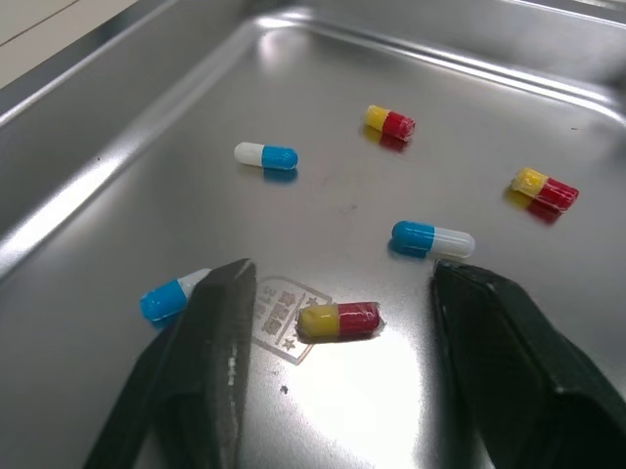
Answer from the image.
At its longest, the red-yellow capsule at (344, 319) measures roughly 2cm.
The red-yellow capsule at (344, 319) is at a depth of 9cm.
